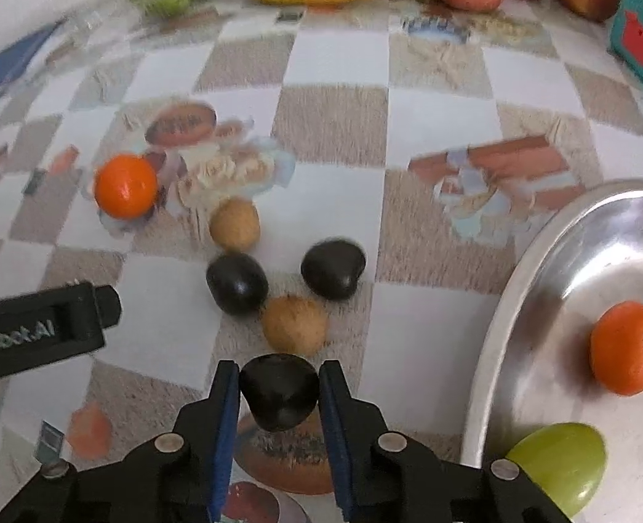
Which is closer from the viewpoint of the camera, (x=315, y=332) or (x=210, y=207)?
(x=315, y=332)

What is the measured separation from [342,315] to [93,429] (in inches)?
5.35

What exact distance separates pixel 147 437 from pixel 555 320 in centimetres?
19.2

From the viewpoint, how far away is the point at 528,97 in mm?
198

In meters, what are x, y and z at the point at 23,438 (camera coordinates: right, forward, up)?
(-0.168, 0.149, -0.102)

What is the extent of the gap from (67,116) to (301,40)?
0.20 meters

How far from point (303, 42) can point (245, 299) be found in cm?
19.4

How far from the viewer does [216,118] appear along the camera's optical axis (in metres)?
0.22

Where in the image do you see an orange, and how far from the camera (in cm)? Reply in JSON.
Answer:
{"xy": [125, 186], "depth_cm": 17.5}

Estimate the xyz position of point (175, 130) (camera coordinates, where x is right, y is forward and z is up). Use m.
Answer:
(-0.093, 0.222, 0.086)

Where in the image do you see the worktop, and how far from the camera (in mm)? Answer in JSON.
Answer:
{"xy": [332, 54], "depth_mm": 229}

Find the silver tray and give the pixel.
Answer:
(634, 214)

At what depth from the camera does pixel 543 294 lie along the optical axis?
0.13m

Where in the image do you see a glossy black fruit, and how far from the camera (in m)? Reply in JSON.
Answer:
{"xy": [278, 390], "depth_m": 0.114}

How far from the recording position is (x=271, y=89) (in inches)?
8.77

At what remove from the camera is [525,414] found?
0.13 metres

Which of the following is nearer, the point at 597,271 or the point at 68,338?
the point at 68,338

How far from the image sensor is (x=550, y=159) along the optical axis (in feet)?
0.59

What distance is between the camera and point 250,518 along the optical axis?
0.13 metres

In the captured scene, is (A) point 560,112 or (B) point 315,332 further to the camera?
(A) point 560,112

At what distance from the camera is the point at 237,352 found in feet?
0.53
